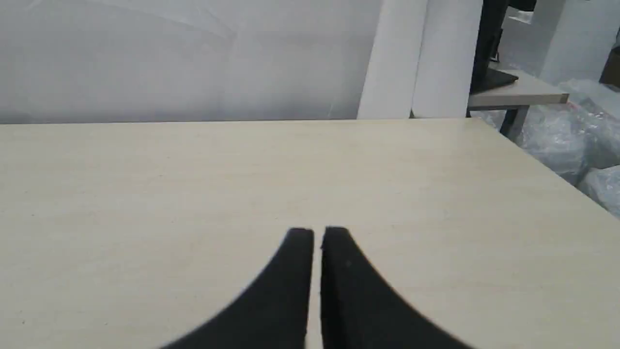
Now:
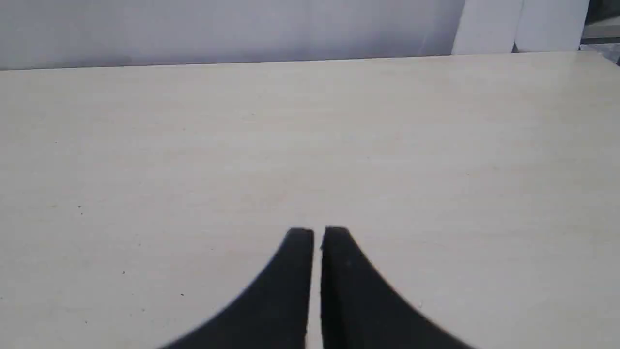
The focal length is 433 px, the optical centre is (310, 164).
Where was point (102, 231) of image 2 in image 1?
out of view
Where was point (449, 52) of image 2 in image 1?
[355, 117]
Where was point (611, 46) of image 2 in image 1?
[490, 114]
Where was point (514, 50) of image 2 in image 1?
[411, 116]
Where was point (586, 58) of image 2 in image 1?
[473, 124]
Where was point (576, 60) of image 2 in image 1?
[465, 126]
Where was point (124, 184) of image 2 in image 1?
[11, 254]
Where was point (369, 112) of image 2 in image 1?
[280, 173]
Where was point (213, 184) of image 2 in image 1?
[113, 251]
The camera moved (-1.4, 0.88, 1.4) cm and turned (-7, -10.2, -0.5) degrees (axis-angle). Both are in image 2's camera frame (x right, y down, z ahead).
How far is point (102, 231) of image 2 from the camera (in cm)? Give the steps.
In image 1: out of view, so can't triangulate
Depth by eye: about 37.2 cm
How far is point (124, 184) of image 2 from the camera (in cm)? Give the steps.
In image 1: (11, 254)
Lens distortion: small
Corrected for the turn = (11, 254) rotated by (7, 10.2, 0.5) degrees = (117, 192)
Disparity in y = 192 - 184 = 8 px, too small to triangulate
Depth by eye: about 42.9 cm
